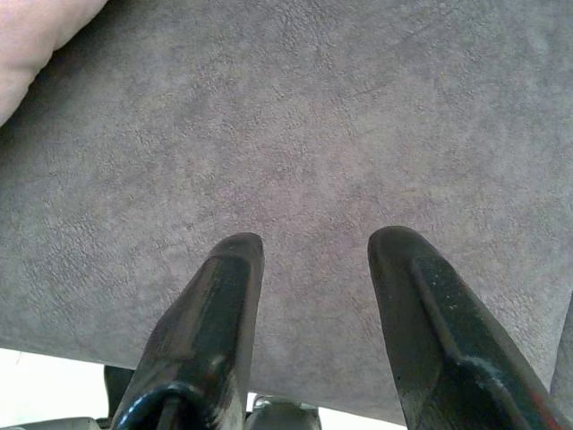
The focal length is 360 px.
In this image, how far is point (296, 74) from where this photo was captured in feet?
0.742

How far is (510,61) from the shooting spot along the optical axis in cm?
22.8

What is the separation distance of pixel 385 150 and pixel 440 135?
0.035 metres

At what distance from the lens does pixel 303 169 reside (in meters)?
0.218

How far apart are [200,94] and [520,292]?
233 mm

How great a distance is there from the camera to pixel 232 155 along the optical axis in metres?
0.221

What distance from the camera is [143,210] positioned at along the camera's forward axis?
22.6cm

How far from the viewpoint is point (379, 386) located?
0.234 metres

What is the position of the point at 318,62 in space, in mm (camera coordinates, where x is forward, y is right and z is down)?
(227, 20, -91)

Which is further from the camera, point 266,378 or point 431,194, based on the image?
point 266,378

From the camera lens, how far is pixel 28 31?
0.677ft

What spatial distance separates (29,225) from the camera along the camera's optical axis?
23.8 centimetres

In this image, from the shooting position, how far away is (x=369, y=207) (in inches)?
8.45

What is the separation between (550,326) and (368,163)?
153mm

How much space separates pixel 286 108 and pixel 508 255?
0.161m

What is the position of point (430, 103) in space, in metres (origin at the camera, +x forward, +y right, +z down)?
(0.220, 0.088, -0.063)

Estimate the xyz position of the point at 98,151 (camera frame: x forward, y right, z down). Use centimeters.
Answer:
(23.2, -12.0, -3.5)

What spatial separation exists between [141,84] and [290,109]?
0.099 meters

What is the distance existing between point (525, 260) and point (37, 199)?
0.312 metres
